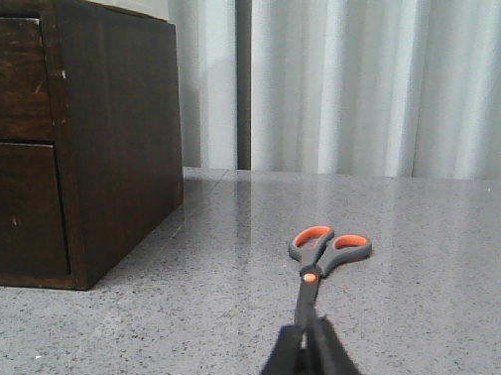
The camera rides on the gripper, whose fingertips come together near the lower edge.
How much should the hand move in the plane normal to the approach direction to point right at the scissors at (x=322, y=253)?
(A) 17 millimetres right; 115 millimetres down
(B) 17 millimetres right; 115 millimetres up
(A)
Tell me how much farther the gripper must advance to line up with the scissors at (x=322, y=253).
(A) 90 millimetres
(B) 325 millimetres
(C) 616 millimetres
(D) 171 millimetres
(B)
